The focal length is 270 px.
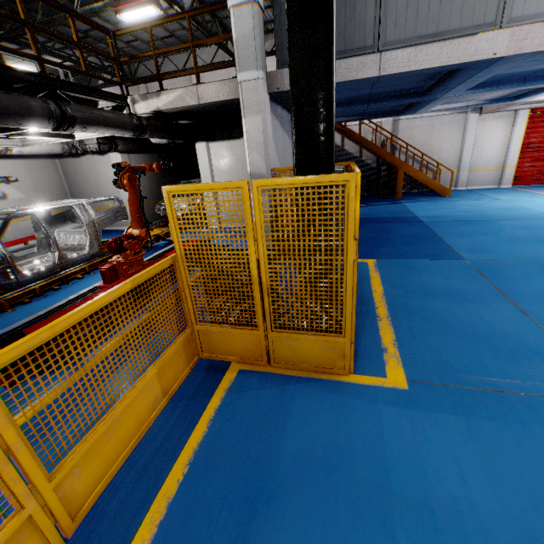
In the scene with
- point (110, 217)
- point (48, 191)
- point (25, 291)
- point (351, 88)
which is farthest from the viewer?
point (48, 191)

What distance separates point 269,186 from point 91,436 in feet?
8.46

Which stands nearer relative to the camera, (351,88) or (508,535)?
(508,535)

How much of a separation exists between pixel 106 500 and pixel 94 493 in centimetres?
11

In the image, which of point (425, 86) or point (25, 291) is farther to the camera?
point (425, 86)

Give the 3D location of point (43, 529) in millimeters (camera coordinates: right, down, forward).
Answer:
(-1512, 1709, 1802)

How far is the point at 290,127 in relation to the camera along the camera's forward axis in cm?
912

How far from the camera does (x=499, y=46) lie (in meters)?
4.82

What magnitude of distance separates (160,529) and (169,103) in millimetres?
7762

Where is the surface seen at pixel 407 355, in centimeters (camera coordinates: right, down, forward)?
(171, 106, 343)

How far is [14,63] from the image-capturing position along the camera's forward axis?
37.8 feet

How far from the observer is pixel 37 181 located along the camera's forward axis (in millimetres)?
11562

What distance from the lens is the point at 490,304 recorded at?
4352mm

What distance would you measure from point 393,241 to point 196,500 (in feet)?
24.4

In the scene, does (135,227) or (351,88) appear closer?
(135,227)

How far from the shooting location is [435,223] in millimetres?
9289

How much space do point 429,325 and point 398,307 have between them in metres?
0.62

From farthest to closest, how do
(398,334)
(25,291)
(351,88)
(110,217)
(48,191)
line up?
(48,191) > (110,217) > (351,88) > (25,291) > (398,334)

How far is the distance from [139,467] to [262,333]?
169cm

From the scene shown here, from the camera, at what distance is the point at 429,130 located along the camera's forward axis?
49.7ft

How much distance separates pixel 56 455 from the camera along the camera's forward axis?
257 centimetres

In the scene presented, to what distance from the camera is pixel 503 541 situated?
5.81 ft

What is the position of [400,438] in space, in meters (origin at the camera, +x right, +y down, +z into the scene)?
(1.16, 1.50, 2.46)
